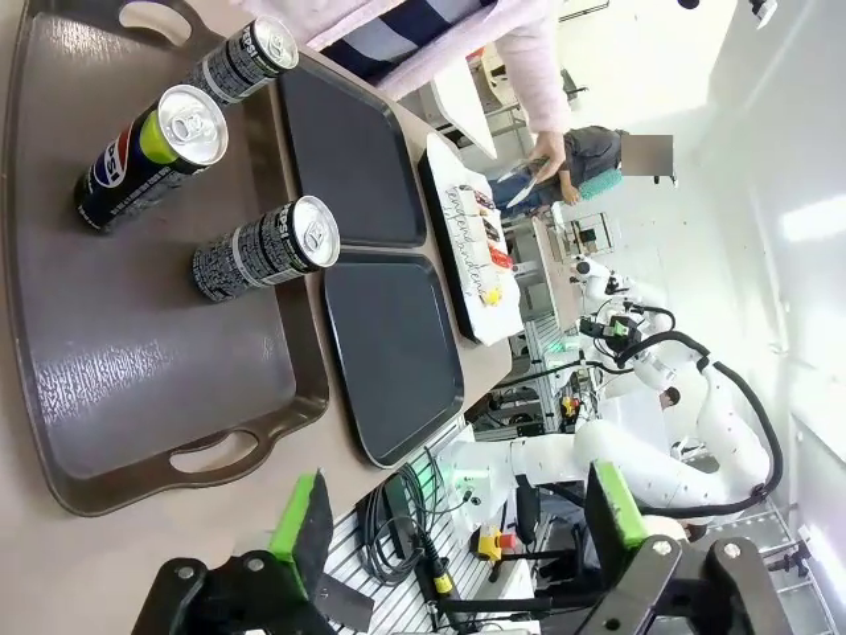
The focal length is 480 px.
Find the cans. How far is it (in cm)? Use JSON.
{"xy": [263, 252], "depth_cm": 31.2}
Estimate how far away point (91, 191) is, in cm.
24.4
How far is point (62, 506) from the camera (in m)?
0.201
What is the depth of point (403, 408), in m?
0.624
